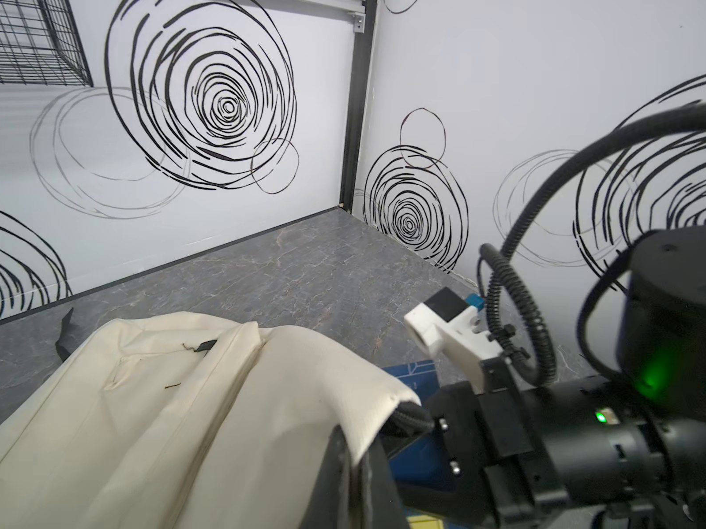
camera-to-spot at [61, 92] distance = 0.403 m
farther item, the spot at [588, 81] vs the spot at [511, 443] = the spot at [588, 81]
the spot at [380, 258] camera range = 0.654 m
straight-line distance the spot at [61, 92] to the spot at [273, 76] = 0.324 m
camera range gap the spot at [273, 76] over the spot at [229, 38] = 0.080 m
